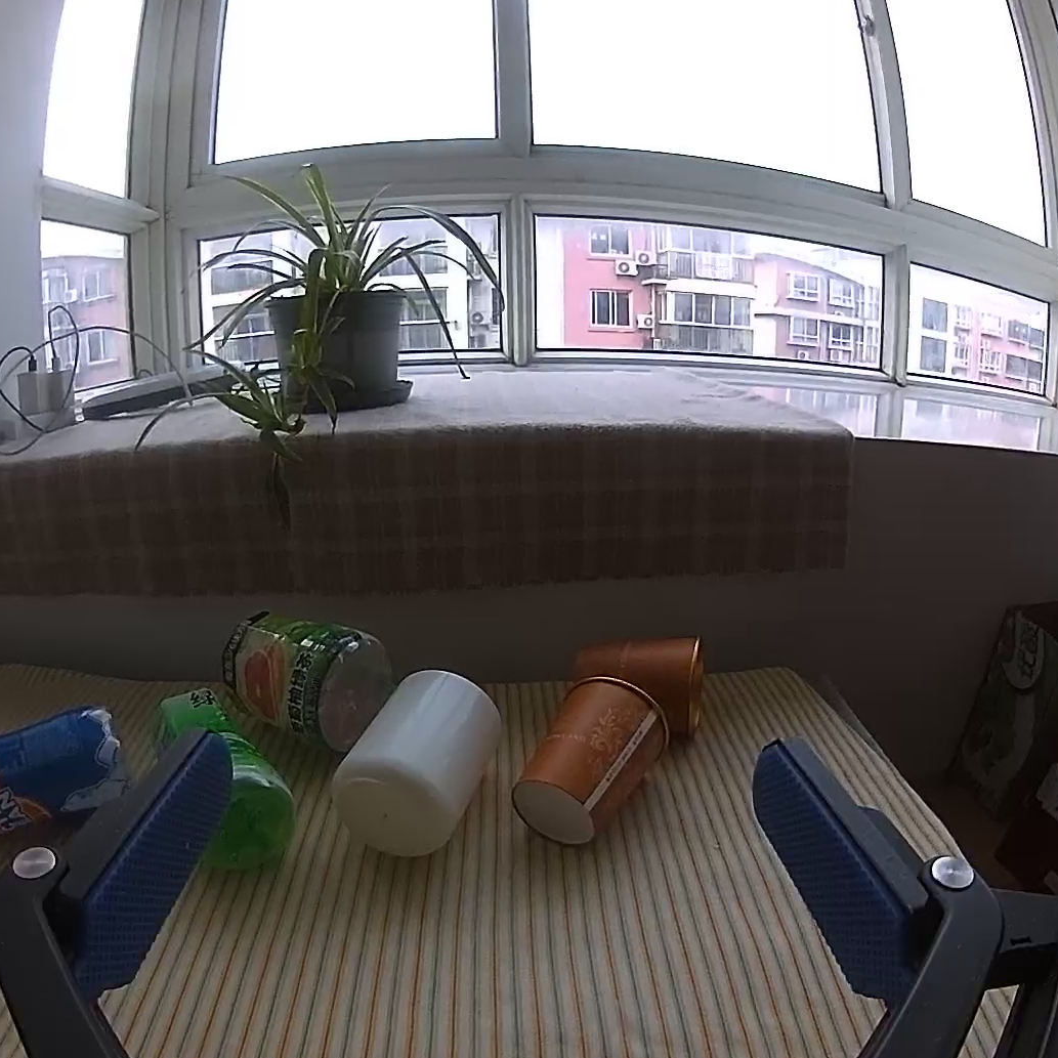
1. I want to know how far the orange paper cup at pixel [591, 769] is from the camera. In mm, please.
Around 324 mm.
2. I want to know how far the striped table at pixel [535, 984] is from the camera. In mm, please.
Around 241 mm.
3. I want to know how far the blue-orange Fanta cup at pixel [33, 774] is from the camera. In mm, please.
Around 285 mm.
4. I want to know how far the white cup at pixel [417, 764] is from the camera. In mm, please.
Around 309 mm.
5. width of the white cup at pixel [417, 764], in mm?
The white cup at pixel [417, 764]: about 70 mm.
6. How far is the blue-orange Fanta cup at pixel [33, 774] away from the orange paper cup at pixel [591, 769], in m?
Close to 0.328 m.
